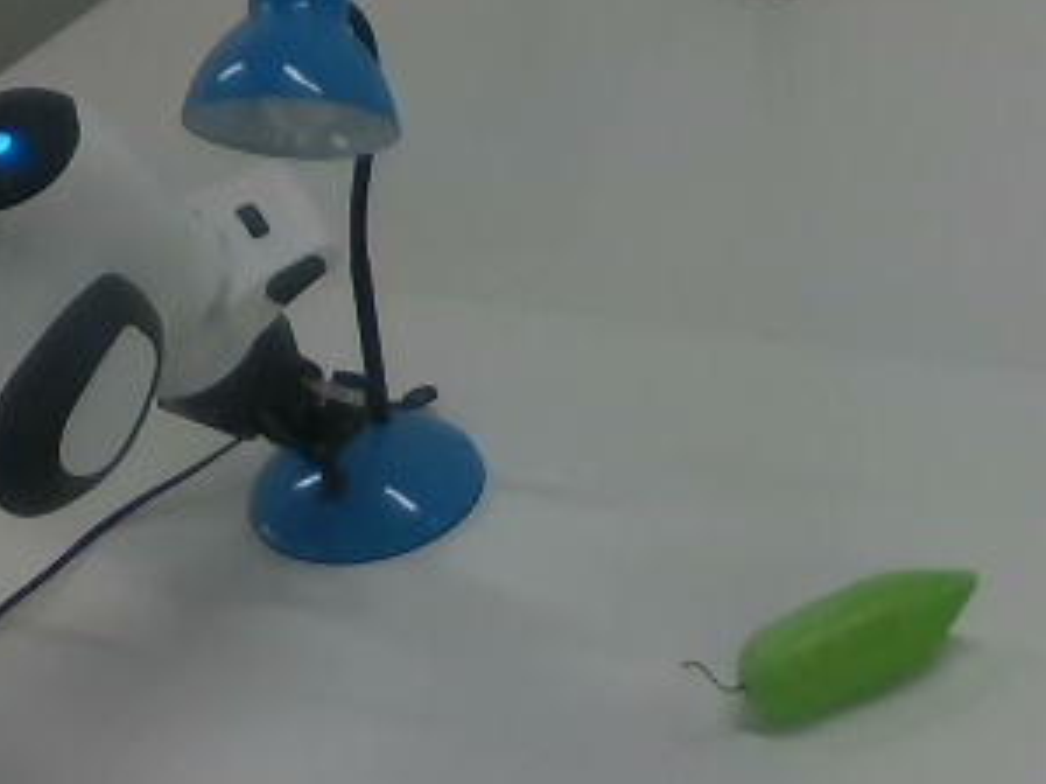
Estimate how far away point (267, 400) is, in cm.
107.9
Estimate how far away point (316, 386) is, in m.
1.11
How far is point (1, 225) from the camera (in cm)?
88.7
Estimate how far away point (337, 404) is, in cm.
111.6
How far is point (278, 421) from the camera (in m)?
1.12
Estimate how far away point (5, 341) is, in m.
0.90
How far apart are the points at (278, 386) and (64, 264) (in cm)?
19.5
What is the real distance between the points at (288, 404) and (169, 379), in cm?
10.5
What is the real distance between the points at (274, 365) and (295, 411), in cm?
5.5
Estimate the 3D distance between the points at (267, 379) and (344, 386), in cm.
5.6
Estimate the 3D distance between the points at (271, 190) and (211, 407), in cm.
11.5
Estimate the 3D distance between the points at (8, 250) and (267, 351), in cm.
19.7
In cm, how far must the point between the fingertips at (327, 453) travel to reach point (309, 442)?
5.2
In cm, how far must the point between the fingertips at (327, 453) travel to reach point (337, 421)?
9.6
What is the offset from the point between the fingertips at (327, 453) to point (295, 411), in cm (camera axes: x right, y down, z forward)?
-0.8, -2.4, -9.4
